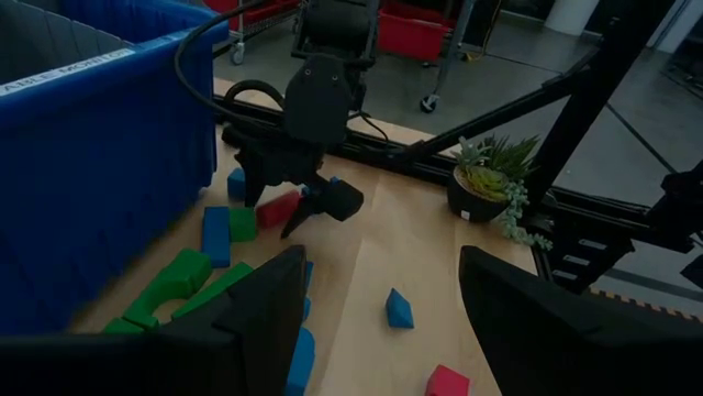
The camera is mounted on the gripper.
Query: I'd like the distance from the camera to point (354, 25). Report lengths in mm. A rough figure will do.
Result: 353mm
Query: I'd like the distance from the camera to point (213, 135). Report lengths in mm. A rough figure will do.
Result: 439mm
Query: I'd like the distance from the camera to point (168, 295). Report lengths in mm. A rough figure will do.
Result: 348mm
